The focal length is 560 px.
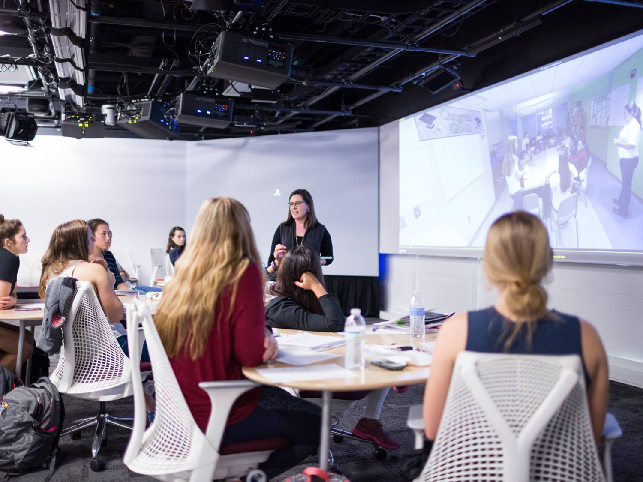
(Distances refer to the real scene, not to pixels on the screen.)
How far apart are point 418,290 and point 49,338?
536cm

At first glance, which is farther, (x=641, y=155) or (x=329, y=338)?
(x=641, y=155)

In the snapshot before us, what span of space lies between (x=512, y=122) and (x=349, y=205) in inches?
131

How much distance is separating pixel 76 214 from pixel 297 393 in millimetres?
8421

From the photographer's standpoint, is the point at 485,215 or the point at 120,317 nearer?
the point at 120,317

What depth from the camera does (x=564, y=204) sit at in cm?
490

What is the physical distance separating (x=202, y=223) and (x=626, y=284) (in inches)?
156

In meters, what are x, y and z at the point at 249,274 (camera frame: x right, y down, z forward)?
(-0.24, 0.11, 1.88)

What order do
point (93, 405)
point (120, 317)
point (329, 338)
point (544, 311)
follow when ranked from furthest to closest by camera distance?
1. point (93, 405)
2. point (120, 317)
3. point (329, 338)
4. point (544, 311)

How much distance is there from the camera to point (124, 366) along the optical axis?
2.88m

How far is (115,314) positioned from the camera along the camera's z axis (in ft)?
10.0

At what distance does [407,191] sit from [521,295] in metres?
6.15

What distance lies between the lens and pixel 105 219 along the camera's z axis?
33.3 feet

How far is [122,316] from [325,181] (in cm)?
576

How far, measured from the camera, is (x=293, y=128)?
9578 millimetres

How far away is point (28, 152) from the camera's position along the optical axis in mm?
9645

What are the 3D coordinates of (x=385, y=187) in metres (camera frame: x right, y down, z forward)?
(0.93, -0.77, 8.14)

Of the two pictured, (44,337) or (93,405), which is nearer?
(44,337)

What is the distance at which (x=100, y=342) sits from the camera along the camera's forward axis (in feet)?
9.53

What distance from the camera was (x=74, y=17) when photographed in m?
4.65

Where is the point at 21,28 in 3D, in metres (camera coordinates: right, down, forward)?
(-2.90, -2.05, 5.42)

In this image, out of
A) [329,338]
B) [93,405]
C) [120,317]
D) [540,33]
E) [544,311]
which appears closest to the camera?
[544,311]

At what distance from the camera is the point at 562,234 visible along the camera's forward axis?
496 centimetres
